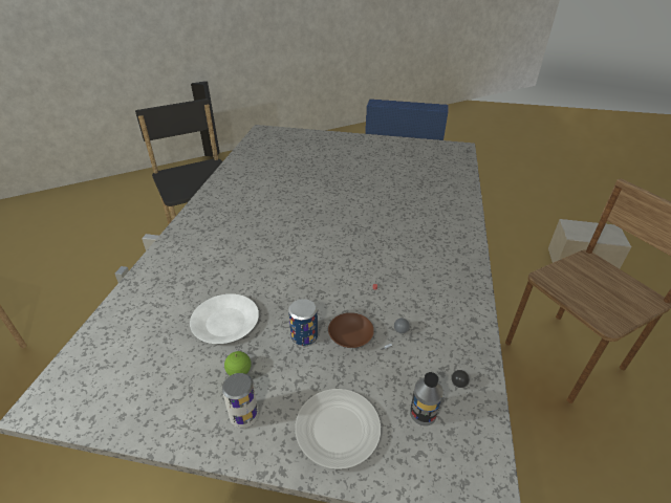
### From the camera's point of view, is the bowl at (350, 330) more than 35 in away?
yes

### Could you work out the distance between the bowl at (350, 330) and the can at (303, 322)? No need to be exact.
6 in

### Need depth of the plate at (223, 319) from the camera. No need to be exact.
49 in

### Distance from the bottle at (426, 399) to point (57, 498)? No need to be exact.
62 in

### Please compare the can at (303, 322) and the bottle at (426, 399) and say which is nearer to the camera.
the bottle

### Looking at this photo, is point (322, 406) farther from the camera than point (228, 291)?
no

